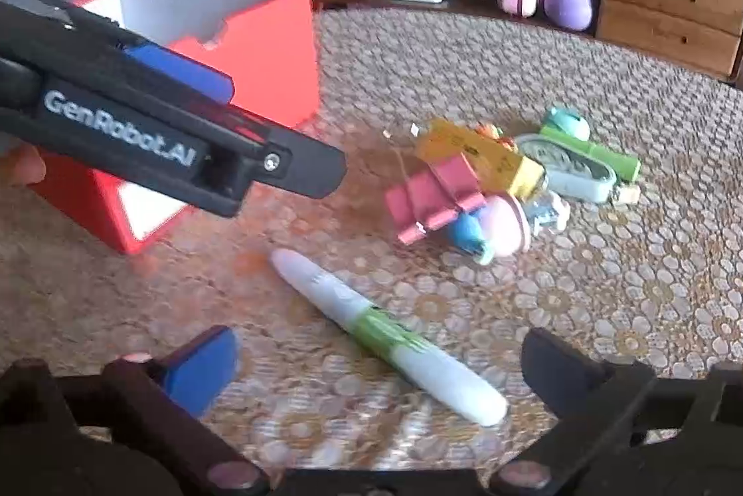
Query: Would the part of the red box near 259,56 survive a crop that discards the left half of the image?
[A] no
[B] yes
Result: A
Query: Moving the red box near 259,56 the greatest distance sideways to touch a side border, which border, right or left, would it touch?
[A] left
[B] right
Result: B
